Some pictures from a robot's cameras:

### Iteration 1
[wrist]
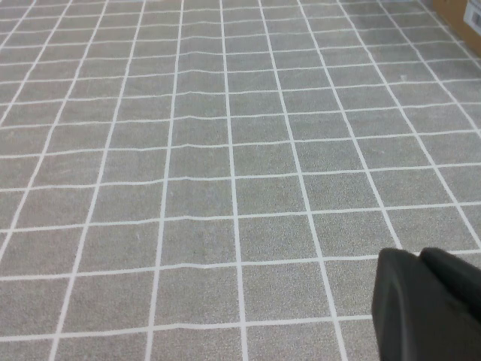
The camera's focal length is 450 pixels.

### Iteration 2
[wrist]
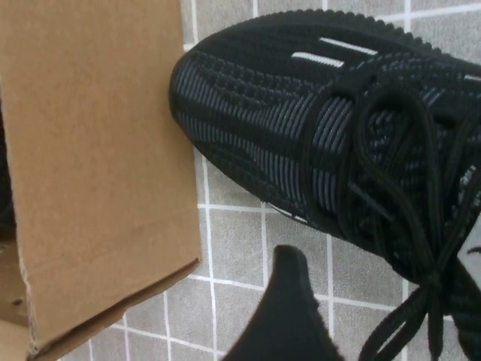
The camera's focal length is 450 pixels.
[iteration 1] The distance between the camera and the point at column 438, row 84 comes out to 0.357 meters.
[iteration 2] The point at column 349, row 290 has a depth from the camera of 0.227 meters.

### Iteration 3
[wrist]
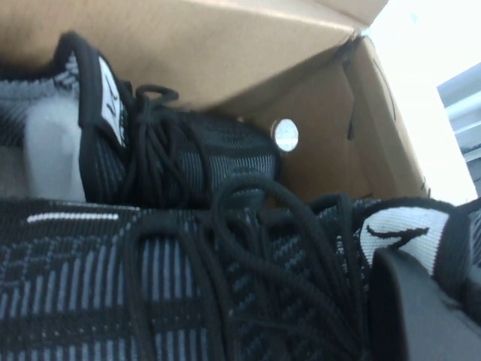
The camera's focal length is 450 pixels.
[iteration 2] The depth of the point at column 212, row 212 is 0.263 meters.
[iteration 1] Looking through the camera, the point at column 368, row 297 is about 0.220 meters away.
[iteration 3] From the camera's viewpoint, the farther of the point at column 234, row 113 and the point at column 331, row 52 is the point at column 234, row 113.
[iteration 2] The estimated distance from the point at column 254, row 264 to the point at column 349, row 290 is 0.054 meters.
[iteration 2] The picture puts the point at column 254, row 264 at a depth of 0.255 meters.
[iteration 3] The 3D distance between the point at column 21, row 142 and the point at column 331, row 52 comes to 0.193 meters.
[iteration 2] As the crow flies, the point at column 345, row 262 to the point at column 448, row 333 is 0.055 meters.
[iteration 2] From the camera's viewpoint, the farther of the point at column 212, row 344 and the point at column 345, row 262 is the point at column 212, row 344.
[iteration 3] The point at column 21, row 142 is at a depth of 0.228 meters.
